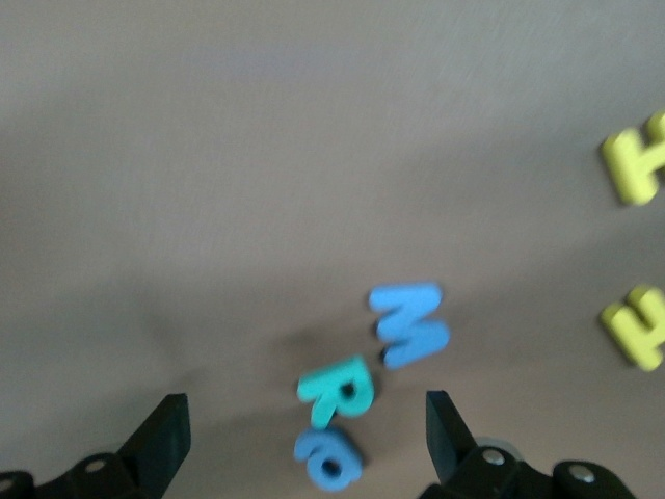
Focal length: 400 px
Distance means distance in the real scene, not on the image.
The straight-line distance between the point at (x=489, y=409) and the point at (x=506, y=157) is 0.122 metres.
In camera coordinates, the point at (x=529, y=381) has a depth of 0.196 metres.
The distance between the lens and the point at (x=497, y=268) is 0.187 metres.
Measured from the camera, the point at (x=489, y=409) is 0.199 metres away.
